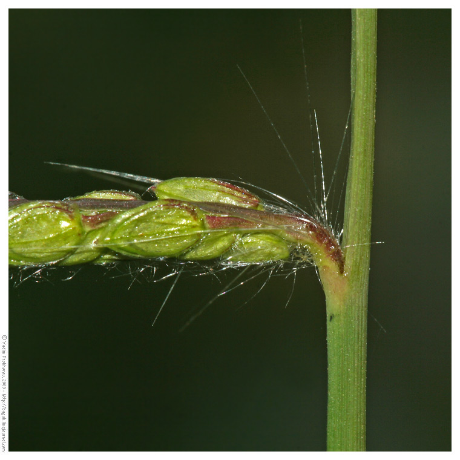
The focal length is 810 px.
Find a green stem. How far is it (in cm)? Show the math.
Pixel: (356, 254)
Endpoints: (341, 448), (368, 9)
Size in pixels = sqrt((368 - 341)**2 + (448 - 9)**2) = 440 px
Actual size ~ 1.3 cm
Depth = focal length * actual size / size in pixels = 810 * 1.3 / 440 = 2.4 cm
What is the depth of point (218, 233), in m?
0.02
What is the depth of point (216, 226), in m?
0.02
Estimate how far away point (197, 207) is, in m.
0.02
